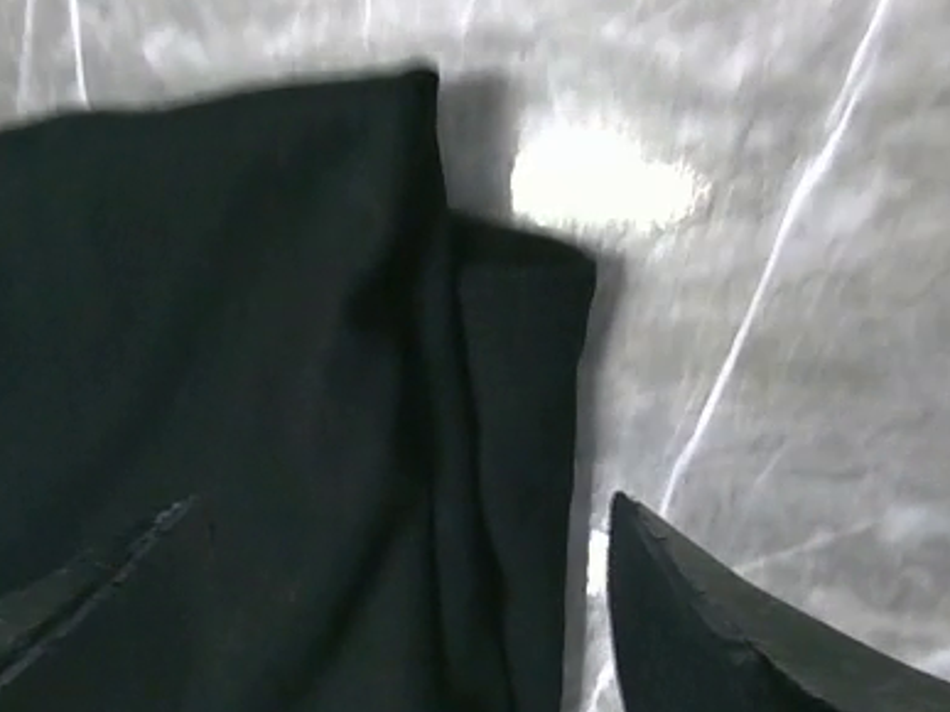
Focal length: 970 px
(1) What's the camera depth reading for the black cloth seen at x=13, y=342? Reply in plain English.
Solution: Maybe 25.7 centimetres.
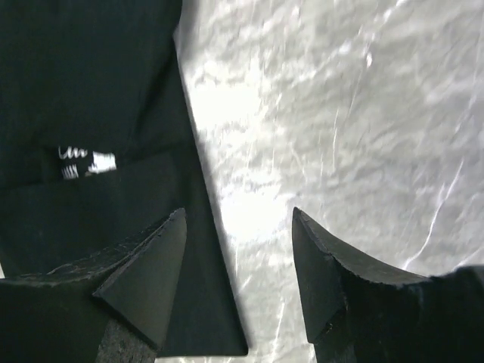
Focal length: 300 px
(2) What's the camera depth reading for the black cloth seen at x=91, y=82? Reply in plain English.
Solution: Maybe 27.3 centimetres.
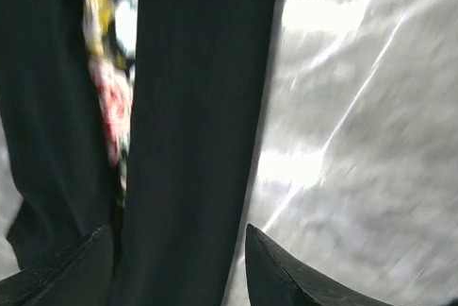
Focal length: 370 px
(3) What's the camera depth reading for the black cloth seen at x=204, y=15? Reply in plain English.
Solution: Maybe 20.2 centimetres.
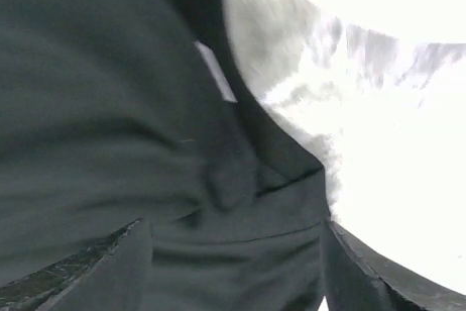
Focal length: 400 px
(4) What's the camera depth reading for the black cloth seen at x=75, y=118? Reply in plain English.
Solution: Maybe 19.1 centimetres.
